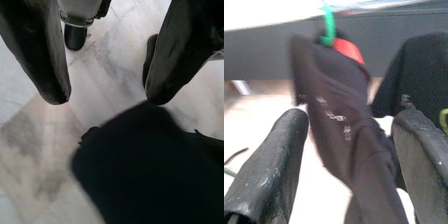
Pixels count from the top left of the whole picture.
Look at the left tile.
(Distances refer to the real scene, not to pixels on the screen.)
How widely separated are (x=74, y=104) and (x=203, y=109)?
46.4 cm

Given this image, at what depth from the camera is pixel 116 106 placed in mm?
633

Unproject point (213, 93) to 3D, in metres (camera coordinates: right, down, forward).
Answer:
(0.369, -0.067, 0.687)

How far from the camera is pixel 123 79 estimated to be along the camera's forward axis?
2.070ft

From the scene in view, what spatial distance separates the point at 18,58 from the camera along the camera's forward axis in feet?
0.21

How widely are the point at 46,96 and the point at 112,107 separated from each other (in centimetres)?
54.8

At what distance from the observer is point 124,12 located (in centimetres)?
61.4

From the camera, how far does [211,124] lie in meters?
0.70

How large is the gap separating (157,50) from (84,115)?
544mm

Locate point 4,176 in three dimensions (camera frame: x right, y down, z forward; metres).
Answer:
(-0.355, 0.211, 0.587)

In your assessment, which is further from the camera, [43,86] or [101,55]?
[101,55]

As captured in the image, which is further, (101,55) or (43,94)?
(101,55)

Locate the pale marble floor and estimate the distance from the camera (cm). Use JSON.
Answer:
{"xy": [25, 153], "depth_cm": 59.5}

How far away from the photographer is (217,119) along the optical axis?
0.70 metres

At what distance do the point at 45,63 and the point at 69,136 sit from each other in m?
0.57

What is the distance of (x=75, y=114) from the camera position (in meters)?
0.61

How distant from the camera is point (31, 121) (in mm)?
592
